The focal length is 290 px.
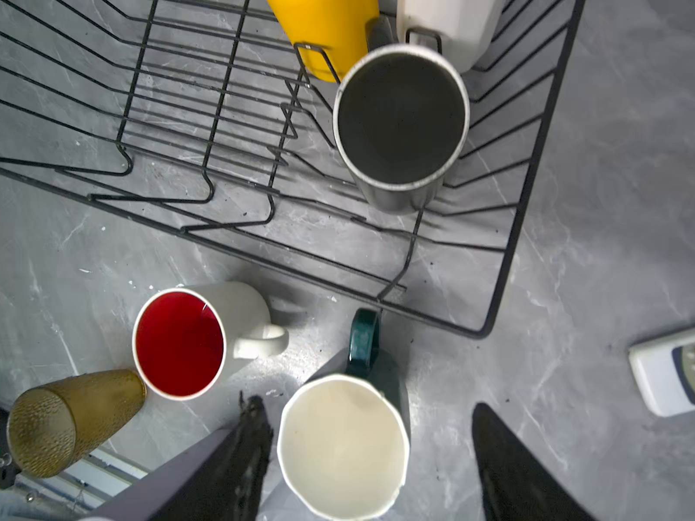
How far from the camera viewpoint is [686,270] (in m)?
0.230

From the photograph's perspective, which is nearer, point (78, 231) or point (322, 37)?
point (322, 37)

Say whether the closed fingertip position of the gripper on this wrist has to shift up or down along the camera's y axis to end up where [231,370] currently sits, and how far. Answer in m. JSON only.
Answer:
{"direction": "down", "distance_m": 0.040}

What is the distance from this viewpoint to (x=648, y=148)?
0.773ft

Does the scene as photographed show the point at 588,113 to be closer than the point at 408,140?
No

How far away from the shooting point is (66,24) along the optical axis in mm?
376

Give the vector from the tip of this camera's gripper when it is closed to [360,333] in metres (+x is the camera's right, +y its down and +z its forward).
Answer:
(0.004, -0.003, 0.098)

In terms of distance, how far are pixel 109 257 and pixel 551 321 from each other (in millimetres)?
477

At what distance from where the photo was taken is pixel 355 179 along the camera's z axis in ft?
0.581

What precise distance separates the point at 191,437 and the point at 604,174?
18.98 inches

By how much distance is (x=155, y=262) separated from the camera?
348mm

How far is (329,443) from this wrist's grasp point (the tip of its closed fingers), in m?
0.147

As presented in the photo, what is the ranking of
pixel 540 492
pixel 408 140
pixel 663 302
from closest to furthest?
pixel 540 492 → pixel 408 140 → pixel 663 302

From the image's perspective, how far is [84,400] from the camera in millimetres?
286

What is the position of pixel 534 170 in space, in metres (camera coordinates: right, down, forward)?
(0.106, -0.048, 0.156)

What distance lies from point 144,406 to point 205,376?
0.456 ft

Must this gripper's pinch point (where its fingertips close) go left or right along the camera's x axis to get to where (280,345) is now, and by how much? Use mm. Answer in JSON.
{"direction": "left", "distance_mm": 63}

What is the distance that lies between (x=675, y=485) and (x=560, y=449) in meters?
0.092

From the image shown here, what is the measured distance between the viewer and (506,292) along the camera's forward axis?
26.4cm

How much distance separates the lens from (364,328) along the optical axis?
193 millimetres

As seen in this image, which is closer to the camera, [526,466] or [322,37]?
[526,466]

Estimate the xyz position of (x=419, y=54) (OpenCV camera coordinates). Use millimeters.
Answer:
(41, -110, 160)

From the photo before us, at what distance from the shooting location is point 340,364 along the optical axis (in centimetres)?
20.9

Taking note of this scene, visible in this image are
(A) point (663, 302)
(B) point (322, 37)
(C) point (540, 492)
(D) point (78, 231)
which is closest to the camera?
(C) point (540, 492)

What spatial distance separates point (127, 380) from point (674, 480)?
0.524 m

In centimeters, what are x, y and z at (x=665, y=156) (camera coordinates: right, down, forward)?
(27.9, -8.6, 23.3)

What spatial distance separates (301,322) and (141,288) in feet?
0.636
